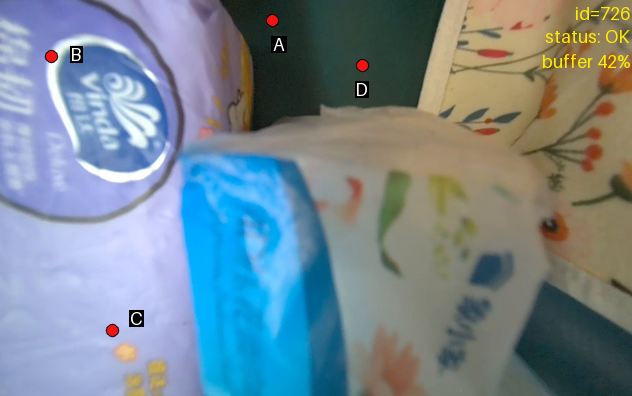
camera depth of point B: 5 centimeters
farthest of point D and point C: point D
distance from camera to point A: 10 centimeters
